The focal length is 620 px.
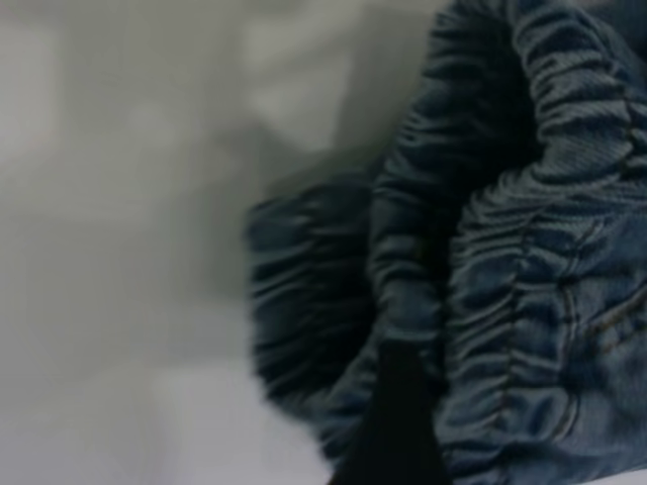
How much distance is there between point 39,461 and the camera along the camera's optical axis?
0.18m

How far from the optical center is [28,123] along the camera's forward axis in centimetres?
15.4

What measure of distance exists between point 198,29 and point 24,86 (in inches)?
1.76

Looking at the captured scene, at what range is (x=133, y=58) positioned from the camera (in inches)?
6.24

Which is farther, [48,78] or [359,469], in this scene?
[48,78]

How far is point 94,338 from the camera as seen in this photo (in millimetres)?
172

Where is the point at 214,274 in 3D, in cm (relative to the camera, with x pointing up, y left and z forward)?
(-0.7, 3.3, 17.9)

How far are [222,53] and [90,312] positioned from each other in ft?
0.26

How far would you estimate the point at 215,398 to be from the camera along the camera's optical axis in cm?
18.9

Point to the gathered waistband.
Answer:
(527, 253)

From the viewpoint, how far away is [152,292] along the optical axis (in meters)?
0.17

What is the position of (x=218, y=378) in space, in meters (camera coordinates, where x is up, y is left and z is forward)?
(-0.039, 0.034, 0.188)

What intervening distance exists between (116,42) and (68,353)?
83 millimetres

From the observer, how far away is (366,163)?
186mm

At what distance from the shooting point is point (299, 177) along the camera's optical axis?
0.592 feet

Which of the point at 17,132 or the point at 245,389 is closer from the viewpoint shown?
the point at 17,132

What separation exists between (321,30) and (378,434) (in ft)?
0.39

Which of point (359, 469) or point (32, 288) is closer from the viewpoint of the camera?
point (359, 469)
